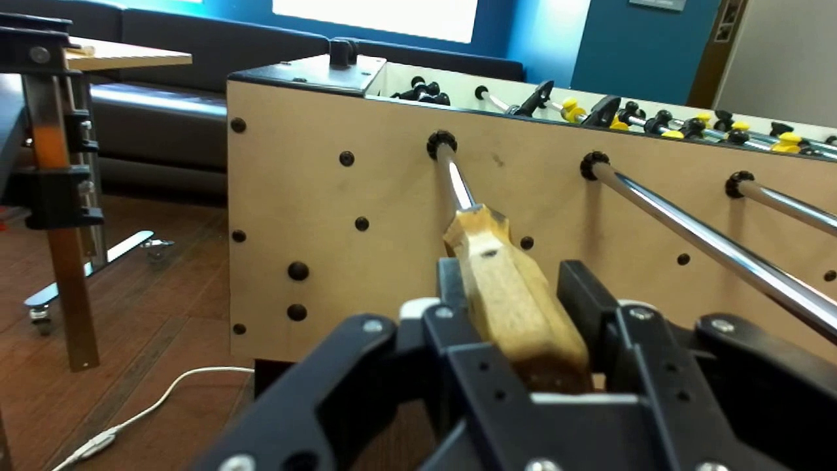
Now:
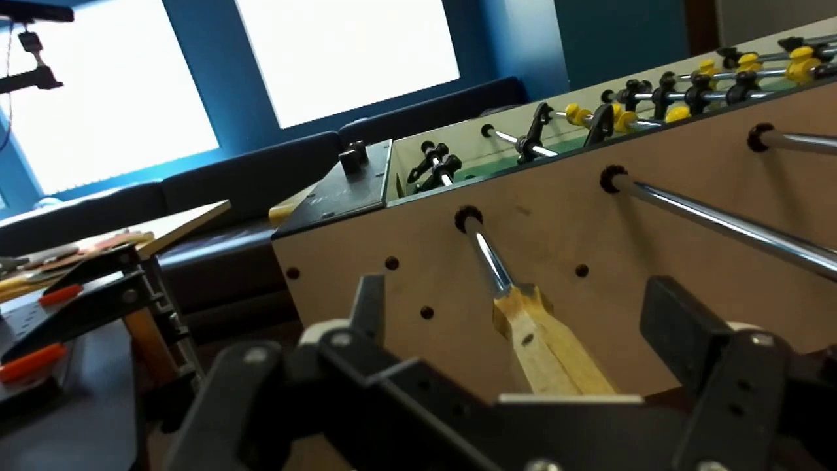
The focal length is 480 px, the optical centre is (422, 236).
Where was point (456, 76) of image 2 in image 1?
[467, 41]
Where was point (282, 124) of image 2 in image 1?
[276, 9]
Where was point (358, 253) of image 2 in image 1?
[316, 133]
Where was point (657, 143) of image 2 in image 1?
[647, 149]
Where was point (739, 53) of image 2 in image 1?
[732, 121]
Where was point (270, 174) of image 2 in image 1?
[245, 52]
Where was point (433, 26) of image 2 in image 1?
out of view
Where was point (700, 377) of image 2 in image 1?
on the gripper
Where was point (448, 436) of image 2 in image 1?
on the gripper
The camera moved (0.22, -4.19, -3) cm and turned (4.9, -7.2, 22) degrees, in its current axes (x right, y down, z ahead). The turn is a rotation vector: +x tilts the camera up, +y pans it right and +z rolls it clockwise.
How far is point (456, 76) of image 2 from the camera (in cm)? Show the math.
Same point in image 1: (467, 41)
Lens distortion: small
Without the rotation = (467, 41) rotated by (-4.9, 7.2, -22) degrees = (457, 71)
Disparity in y = 71 − 76 = -5 px, too small to triangulate
Depth ≈ 374.5 cm
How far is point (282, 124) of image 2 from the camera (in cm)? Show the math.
Same point in image 1: (276, 9)
Lens distortion: small
Without the rotation = (276, 9) rotated by (-4.9, 7.2, -22) degrees = (281, 118)
Disparity in y = 118 − 124 = -6 px, too small to triangulate
Depth ≈ 367.6 cm
